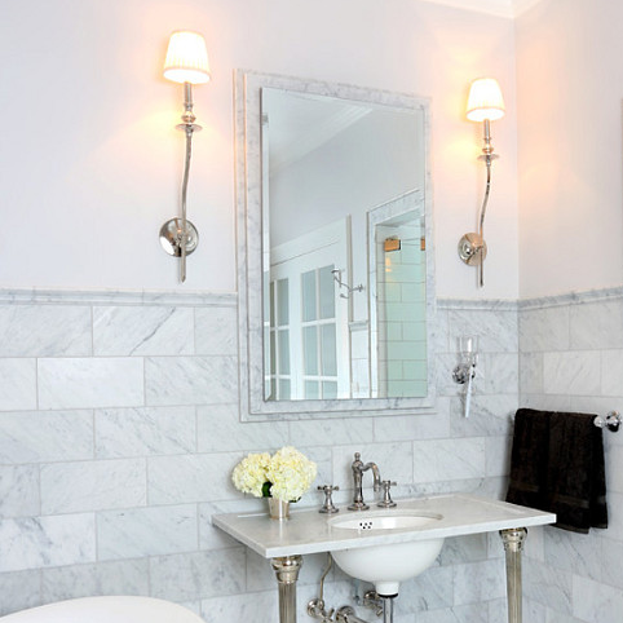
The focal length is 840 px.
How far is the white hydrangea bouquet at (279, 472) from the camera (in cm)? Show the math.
Opposite edges: (232, 468), (314, 483)
Physical span ≈ 26.4 cm
Span in the image = √((314 - 232)² + (483 - 468)²) = 83 px
Depth = focal length · physical span / span in the image = 840 · 26.4 / 83 = 267.2 cm
